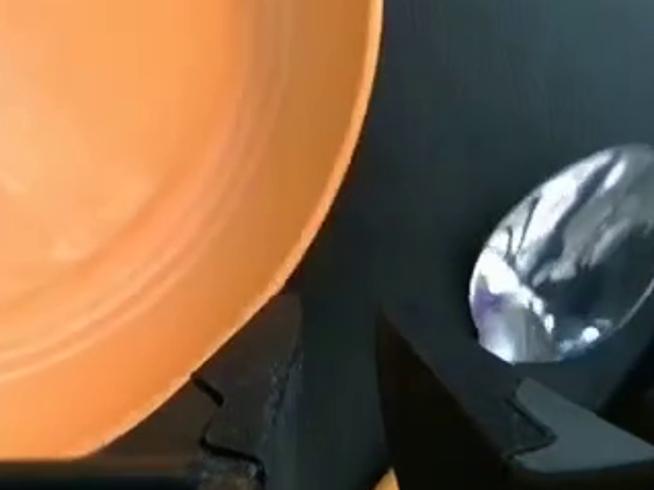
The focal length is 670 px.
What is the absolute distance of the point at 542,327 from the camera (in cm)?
18.3

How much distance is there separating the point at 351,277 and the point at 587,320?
6.4 cm

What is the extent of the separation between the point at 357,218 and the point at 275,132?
37mm

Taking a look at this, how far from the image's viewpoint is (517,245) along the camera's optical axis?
0.178m

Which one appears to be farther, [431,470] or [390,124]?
[390,124]

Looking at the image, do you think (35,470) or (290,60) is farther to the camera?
(290,60)

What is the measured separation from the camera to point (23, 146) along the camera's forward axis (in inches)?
6.84

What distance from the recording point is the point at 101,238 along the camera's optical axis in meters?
0.171

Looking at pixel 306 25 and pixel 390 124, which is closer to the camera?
pixel 306 25

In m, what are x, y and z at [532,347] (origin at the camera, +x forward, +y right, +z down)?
(0.186, 0.055, 0.027)

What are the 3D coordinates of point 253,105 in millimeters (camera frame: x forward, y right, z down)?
(171, -19, -36)

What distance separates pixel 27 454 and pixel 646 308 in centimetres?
16.5

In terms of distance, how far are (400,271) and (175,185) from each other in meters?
0.066

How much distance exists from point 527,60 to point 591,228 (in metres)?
0.052

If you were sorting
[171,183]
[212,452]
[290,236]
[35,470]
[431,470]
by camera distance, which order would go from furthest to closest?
[171,183] > [290,236] > [431,470] > [212,452] > [35,470]

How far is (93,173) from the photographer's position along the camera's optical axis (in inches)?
6.86

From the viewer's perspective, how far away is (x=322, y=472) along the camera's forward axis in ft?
0.607

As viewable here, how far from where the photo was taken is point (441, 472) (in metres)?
0.078

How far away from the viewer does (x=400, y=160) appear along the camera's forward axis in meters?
0.188

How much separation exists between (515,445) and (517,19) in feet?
0.515

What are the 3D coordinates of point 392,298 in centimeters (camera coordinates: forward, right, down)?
(18.7, 1.8, 1.4)

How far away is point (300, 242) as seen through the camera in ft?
0.486

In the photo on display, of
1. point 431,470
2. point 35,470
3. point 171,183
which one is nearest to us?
point 35,470
